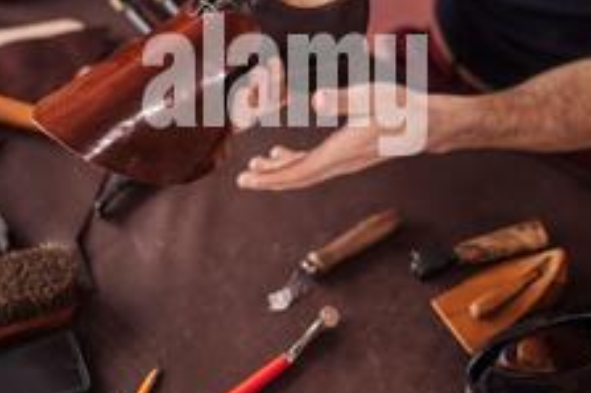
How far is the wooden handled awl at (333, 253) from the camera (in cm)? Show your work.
Edge pixels: (267, 303), (394, 211)
True size ~ 17.5 cm
Size in the image = sqrt((394 - 267)**2 + (303 - 211)**2) = 157 px
Focal length ~ 1200 px
Distance = focal length * true size / size in the image = 1200 * 17.5 / 157 = 133.8 cm
